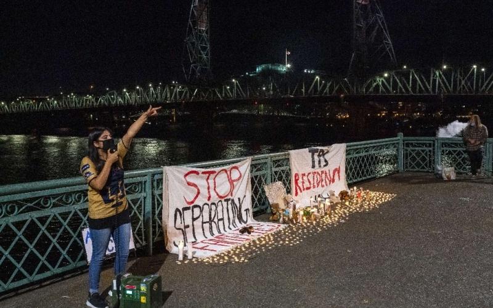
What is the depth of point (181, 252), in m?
6.715
